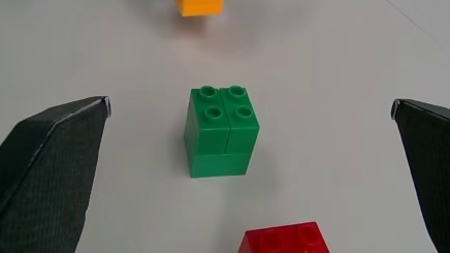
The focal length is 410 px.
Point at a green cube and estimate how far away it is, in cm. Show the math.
Location: (245, 126)
Edge pixels: (237, 85), (243, 153)
Apparent size = sqrt((243 - 237)^2 + (153 - 85)^2) = 68 px
True size: about 3.6 cm
Depth = focal length * true size / apparent size = 410 * 3.6 / 68 = 21.7 cm
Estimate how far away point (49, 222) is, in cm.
6.8
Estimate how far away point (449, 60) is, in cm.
36.6
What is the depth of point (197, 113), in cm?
20.3
